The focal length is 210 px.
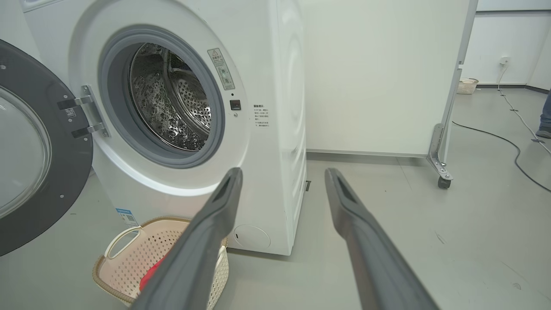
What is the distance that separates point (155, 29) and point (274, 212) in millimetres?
494

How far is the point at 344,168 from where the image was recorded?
1.138 metres

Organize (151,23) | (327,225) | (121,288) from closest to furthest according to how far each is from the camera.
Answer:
1. (151,23)
2. (121,288)
3. (327,225)

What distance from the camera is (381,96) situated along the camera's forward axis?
0.959m

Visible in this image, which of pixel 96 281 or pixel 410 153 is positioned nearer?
pixel 96 281

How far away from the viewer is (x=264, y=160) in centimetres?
49.5

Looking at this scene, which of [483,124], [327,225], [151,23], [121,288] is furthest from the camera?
[483,124]

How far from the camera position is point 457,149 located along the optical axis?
1223 millimetres

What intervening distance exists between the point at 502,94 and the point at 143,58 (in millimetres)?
3575

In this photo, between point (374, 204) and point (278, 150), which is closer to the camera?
point (278, 150)

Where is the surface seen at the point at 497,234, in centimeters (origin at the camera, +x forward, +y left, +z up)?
(66.3, -76.5, -22.0)

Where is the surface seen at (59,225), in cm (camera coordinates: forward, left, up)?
(90.5, 94.8, -25.2)

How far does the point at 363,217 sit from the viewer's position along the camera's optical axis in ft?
0.273

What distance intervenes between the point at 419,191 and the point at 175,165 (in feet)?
3.234

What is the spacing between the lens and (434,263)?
1.983ft

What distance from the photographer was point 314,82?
100.5cm

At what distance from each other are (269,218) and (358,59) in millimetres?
800

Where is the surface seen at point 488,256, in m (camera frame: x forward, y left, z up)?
(0.599, -0.664, -0.268)

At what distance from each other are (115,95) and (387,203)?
3.316 feet

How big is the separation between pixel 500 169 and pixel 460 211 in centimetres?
50.5

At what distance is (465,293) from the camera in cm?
51.6

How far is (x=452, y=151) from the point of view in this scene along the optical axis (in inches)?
47.66

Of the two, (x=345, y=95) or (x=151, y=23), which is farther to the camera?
(x=345, y=95)
